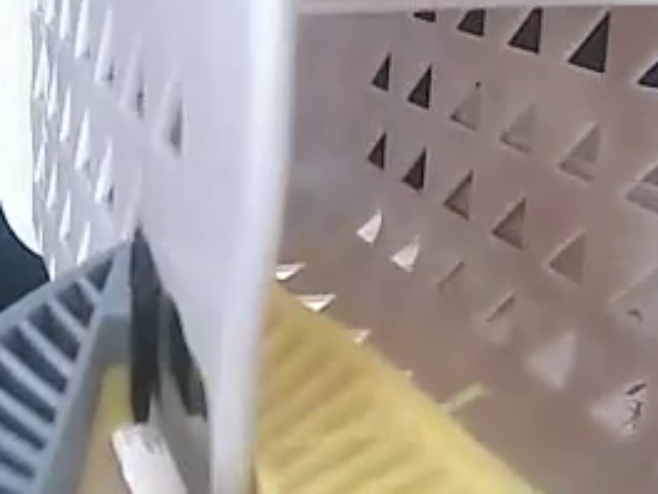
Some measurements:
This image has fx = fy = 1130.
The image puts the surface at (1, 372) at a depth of 109 millimeters.
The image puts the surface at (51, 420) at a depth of 105 millimeters.
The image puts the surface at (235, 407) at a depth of 102 millimeters.
